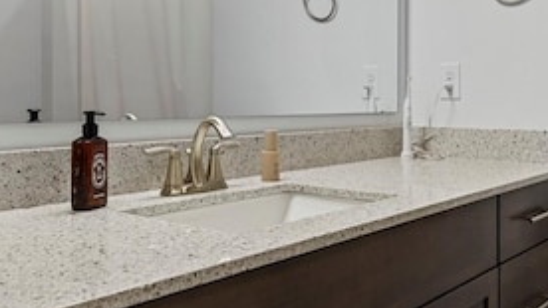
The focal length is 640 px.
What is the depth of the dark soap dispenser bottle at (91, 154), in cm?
109.2
